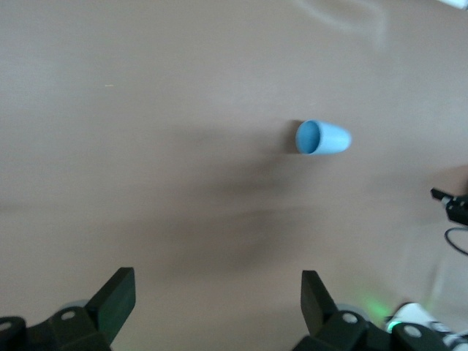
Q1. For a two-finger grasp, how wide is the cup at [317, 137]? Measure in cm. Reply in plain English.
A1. To fit around the cup at [317, 137], the fingers should spread 6.8 centimetres.

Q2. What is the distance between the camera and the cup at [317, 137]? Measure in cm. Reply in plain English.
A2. The distance from the camera to the cup at [317, 137] comes out to 62.8 centimetres.

